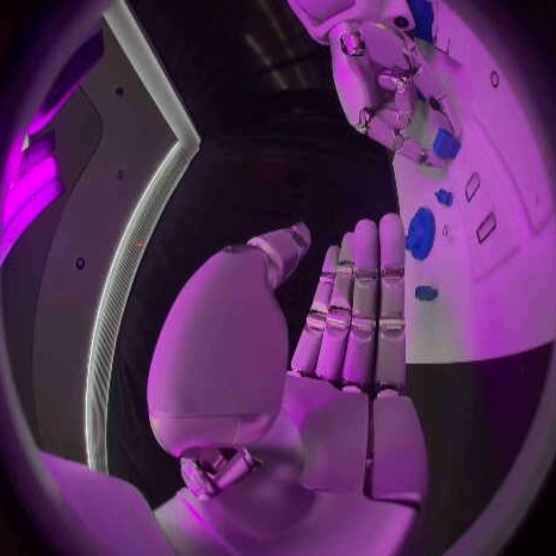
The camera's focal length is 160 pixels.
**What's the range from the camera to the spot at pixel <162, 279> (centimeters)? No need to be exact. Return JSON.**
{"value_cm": 83}

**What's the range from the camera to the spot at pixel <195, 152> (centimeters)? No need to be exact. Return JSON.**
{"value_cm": 132}

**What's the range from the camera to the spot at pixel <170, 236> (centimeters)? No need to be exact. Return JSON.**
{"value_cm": 93}

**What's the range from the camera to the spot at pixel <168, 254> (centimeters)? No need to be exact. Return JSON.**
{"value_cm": 88}

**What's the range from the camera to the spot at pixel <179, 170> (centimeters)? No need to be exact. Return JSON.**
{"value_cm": 120}

